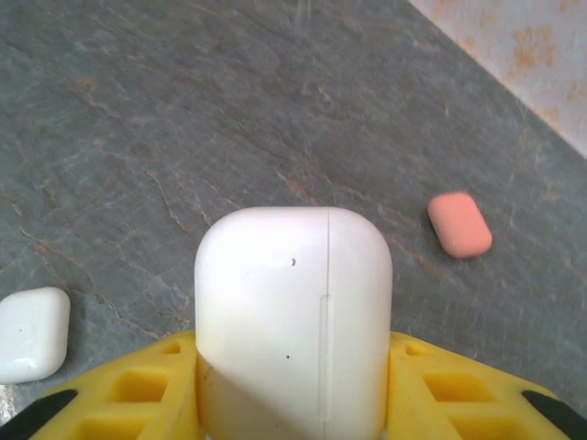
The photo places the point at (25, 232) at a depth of 28.1 centimeters.
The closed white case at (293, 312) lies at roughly 7.2 centimeters from the camera.
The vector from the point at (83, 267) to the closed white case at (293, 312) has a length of 26.0 centimeters.
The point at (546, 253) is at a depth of 32.8 centimeters.
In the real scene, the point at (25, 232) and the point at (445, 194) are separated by 35.4 centimeters, point to point.
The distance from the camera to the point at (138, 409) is 6.0 centimeters.
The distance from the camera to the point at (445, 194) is 32.5 centimeters.
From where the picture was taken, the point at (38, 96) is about 34.7 centimeters away.
